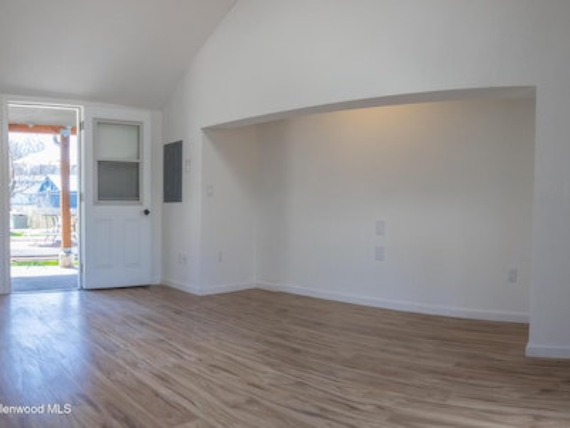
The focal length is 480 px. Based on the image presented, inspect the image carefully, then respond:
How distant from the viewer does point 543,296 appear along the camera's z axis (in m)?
3.08

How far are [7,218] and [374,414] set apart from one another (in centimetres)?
486

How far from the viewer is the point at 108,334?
149 inches

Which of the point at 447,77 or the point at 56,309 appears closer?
the point at 447,77

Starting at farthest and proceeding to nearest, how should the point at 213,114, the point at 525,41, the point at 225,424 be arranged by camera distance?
the point at 213,114 → the point at 525,41 → the point at 225,424

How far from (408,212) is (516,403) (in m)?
2.44

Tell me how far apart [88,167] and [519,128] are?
15.2 ft

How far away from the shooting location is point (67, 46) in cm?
499

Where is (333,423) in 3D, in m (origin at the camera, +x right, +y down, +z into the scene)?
(0.23, 0.97, 2.20)

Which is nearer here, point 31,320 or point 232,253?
point 31,320

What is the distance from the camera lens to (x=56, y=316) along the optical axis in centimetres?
441

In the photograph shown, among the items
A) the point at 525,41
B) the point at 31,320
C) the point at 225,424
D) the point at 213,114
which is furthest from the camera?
the point at 213,114

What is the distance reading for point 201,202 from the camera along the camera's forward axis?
17.7ft

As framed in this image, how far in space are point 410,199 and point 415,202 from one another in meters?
0.06

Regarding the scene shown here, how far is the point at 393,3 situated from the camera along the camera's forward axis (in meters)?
3.58

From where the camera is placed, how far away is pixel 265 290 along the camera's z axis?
18.7 ft

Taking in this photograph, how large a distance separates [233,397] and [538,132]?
2.52 metres

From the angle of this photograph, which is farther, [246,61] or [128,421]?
[246,61]

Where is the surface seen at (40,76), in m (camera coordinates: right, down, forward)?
(-2.61, -1.48, 5.25)

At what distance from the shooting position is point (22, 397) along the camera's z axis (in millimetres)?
2528

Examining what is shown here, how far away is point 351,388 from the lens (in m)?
2.63

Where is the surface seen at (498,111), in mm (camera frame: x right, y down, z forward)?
(1884, -904, 4131)

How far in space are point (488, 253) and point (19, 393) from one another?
3.65m
